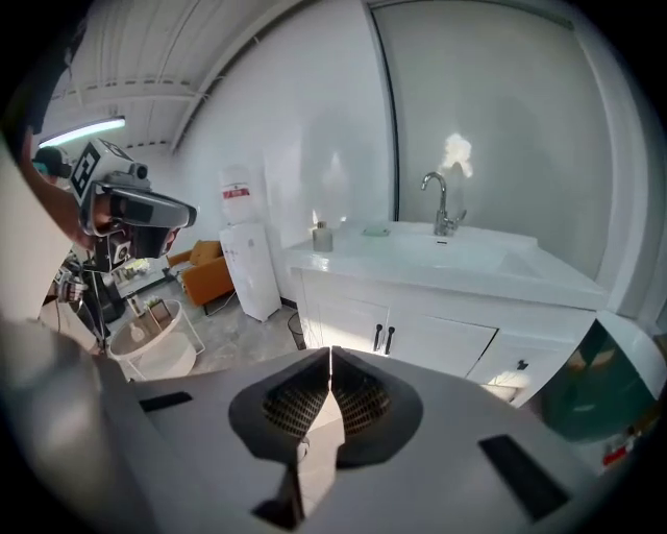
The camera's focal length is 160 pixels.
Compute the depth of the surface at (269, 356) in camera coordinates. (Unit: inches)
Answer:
37.4 in from the camera.
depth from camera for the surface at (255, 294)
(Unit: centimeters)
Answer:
Roughly 120.6 cm from the viewpoint.
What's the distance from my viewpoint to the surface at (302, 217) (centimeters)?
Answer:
The surface at (302, 217) sits about 97.5 cm away.
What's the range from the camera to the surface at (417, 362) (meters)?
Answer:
Its depth is about 0.407 m.
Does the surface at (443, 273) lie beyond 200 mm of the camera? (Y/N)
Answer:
Y
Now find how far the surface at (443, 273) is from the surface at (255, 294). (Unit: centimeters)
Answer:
It's about 128.7 cm.
